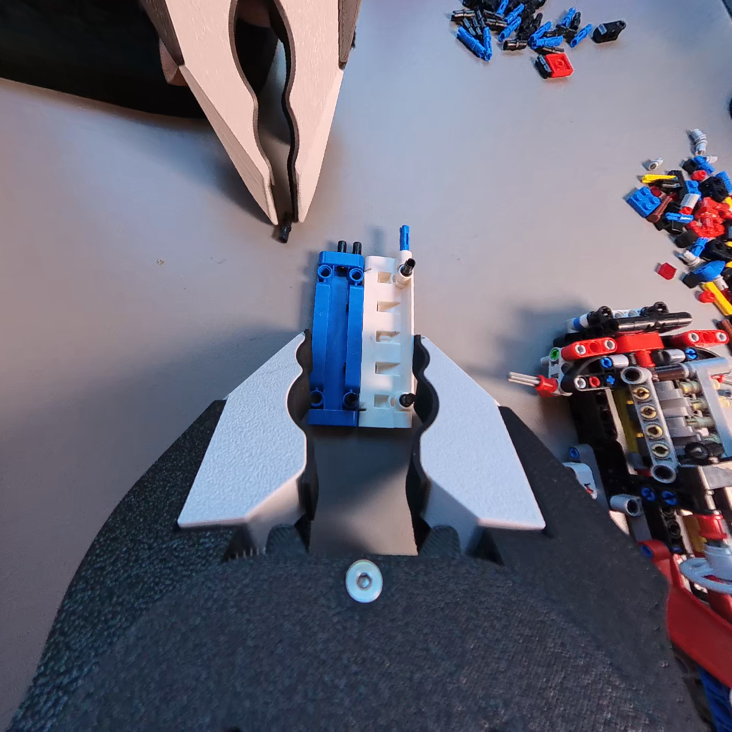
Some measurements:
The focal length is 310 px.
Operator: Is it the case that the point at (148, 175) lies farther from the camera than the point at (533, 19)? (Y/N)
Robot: N
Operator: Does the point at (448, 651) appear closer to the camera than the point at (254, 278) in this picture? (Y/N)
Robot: Y
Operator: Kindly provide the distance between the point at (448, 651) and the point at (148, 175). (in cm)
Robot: 22.5
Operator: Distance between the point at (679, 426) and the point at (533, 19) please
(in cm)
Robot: 29.7
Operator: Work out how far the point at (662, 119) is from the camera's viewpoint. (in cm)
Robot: 22.6
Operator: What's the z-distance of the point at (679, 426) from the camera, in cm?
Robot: 13.2
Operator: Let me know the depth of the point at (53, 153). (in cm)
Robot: 15.9
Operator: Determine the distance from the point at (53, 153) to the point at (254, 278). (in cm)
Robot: 12.2
